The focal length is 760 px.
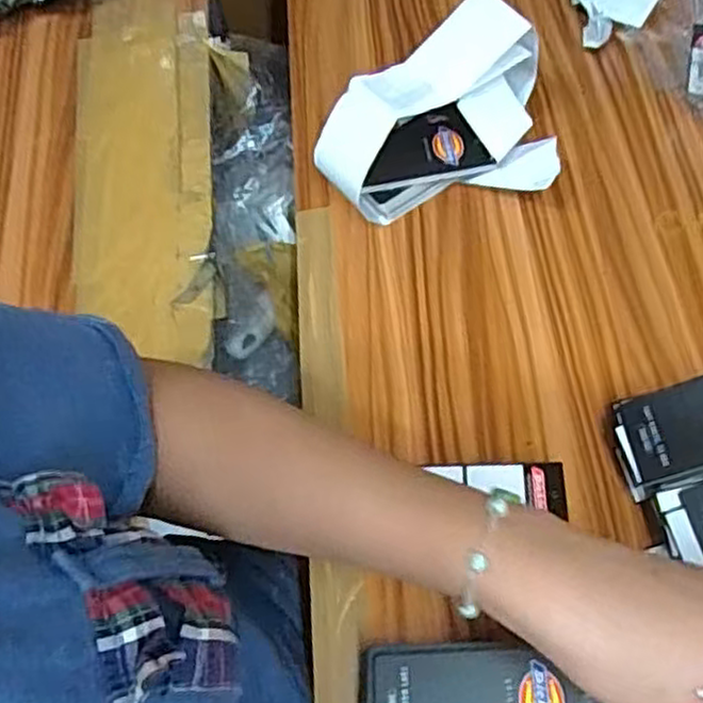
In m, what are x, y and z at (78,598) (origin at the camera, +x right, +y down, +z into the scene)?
(-0.079, 0.072, 0.224)

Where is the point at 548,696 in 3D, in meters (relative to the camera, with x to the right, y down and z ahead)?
(0.092, 0.161, 0.339)

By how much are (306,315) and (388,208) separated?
0.316ft

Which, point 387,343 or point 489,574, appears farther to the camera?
point 387,343

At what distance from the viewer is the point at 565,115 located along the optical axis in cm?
58.6

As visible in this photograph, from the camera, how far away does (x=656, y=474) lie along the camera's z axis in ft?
1.31

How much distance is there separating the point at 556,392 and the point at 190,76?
39.6 cm

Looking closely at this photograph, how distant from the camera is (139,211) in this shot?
558mm

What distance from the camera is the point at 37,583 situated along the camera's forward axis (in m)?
0.22

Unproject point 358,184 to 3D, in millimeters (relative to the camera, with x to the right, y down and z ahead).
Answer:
(6, -111, 519)

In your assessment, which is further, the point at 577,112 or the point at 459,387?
the point at 577,112

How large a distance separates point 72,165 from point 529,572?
474 millimetres

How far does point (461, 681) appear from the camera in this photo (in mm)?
349

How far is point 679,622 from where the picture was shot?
27.1 centimetres

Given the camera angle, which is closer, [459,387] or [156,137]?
[459,387]

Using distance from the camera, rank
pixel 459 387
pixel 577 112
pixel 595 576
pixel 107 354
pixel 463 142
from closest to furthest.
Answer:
pixel 595 576
pixel 107 354
pixel 459 387
pixel 463 142
pixel 577 112

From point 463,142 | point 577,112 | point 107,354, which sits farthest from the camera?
point 577,112

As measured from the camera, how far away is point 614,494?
0.42 m

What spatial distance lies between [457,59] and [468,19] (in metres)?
0.03

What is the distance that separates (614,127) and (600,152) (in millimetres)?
29

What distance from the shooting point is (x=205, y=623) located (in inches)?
10.22

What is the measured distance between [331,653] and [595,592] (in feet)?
0.58

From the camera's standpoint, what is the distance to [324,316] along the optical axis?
1.699 feet
